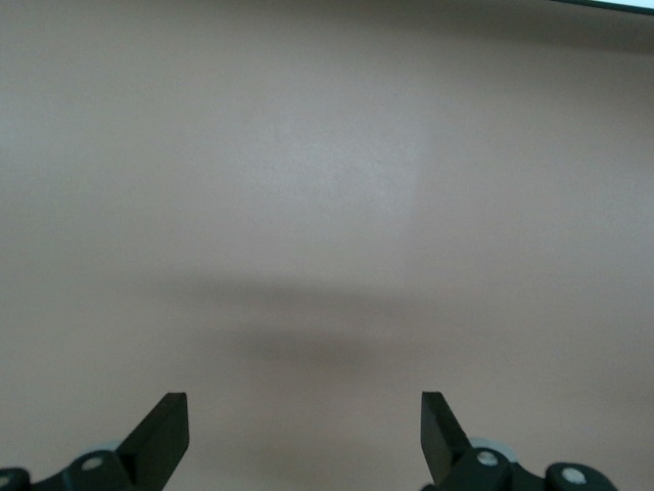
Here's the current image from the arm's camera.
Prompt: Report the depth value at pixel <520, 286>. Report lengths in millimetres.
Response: The depth is 552 millimetres.

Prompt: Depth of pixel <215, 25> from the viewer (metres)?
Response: Around 0.515 metres.

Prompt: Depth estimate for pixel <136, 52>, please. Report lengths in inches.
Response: Somewhere near 20.3 inches.

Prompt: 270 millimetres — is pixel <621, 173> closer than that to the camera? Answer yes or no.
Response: no

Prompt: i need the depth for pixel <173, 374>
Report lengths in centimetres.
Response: 54.6 centimetres.

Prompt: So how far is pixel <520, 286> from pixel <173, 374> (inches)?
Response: Approximately 19.6 inches.

